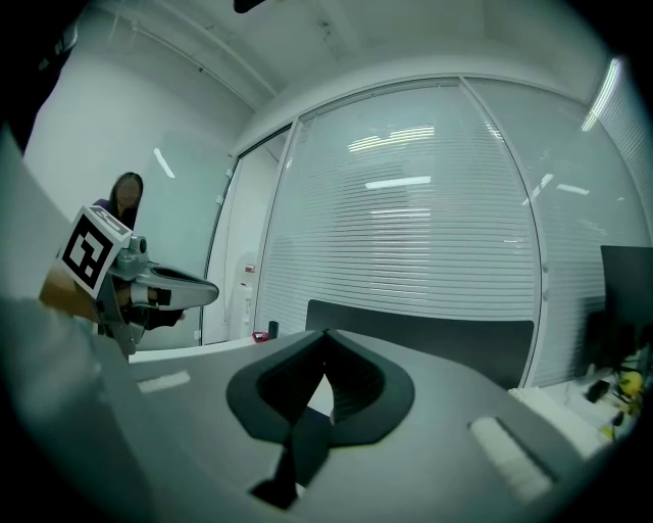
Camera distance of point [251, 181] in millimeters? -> 2037 millimeters, roughly.
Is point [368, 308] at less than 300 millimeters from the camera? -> no
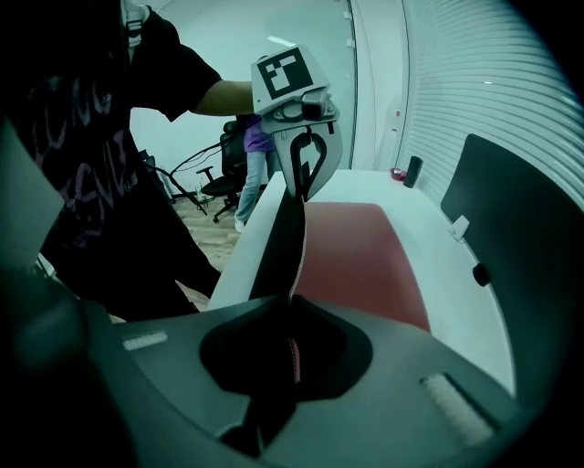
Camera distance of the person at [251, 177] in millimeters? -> 1190 millimeters, roughly.
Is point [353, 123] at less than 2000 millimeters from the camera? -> yes
